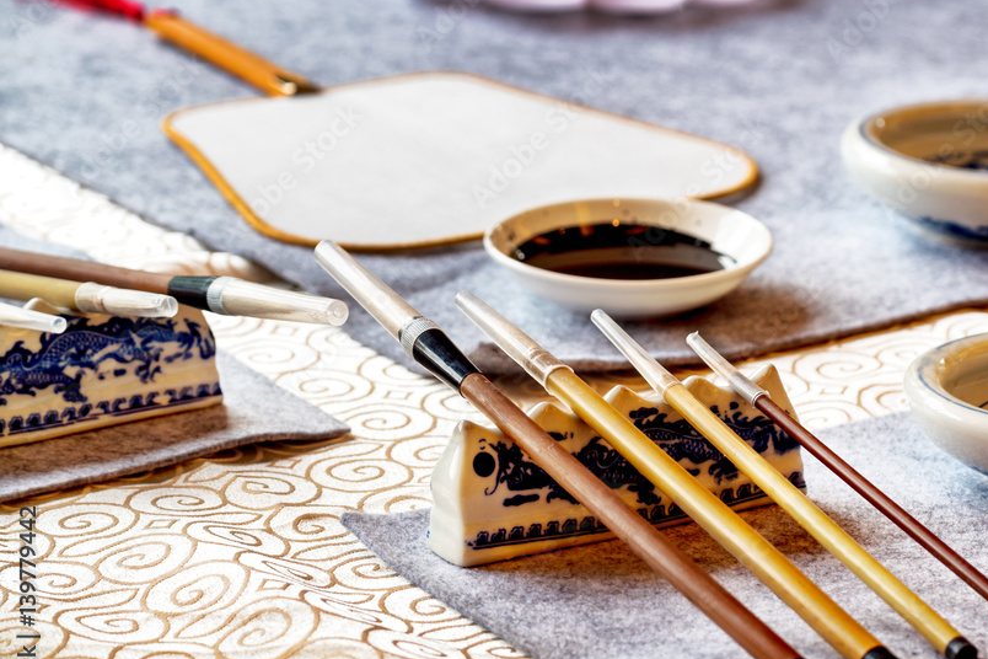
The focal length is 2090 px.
[request] The yellow brush handle at <715, 518> — how wide is it in reality, in millimeters? Leave out the unit.
[reply] 9
[request] How long is it, the blue and white porcelain brush rest at <549, 516>, in millimeters? Leave out the unit.
[reply] 110
